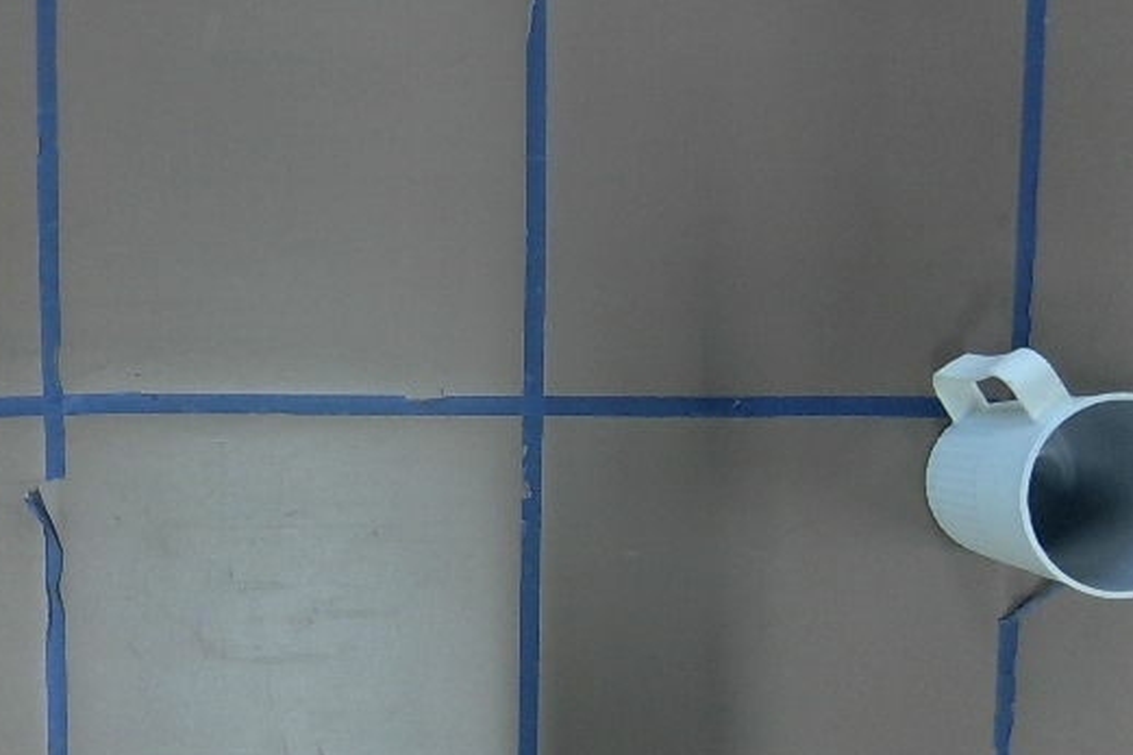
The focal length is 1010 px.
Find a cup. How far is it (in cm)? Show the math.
Location: (1012, 455)
Endpoints: (1038, 355), (1038, 573)
Size in pixels = 573 - 355 = 218 px
True size ≈ 9.1 cm
Distance = focal length × true size / size in pixels = 1010 × 9.1 / 218 = 42.2 cm
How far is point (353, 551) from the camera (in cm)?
50.8
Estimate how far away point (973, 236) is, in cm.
49.4
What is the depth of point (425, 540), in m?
0.507
